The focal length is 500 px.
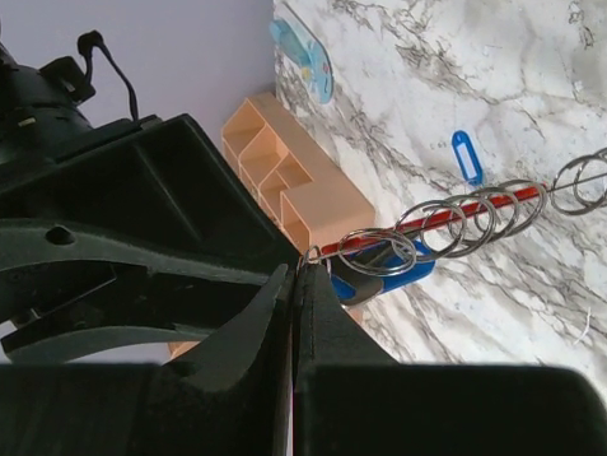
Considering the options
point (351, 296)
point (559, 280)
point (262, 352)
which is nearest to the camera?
point (262, 352)

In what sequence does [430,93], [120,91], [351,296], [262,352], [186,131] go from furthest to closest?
[120,91], [430,93], [186,131], [351,296], [262,352]

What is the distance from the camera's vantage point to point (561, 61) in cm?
30.8

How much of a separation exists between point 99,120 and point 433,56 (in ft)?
1.720

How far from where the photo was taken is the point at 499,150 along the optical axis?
38.0cm

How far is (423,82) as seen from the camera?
1.445ft

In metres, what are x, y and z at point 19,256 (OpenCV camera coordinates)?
(-0.094, 0.009, 0.168)

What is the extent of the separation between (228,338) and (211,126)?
774 mm

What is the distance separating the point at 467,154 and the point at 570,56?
12.5 centimetres

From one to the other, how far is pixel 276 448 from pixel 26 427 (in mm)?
40

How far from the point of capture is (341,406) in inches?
1.26

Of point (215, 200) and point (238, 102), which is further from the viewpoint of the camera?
point (238, 102)

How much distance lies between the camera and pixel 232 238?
0.559 ft

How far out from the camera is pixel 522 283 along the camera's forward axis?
0.400 meters

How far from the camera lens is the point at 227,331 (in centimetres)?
9.5

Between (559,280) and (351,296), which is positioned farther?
(559,280)

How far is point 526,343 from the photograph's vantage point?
41.8cm

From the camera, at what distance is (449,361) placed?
54.0 cm

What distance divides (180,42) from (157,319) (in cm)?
60.9

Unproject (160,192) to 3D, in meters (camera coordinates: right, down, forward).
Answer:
(-0.051, -0.013, 0.181)

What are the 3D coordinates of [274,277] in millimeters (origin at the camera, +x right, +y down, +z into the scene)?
(-8, 13, 132)

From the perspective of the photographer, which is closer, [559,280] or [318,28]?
[559,280]

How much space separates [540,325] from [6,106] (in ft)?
1.280
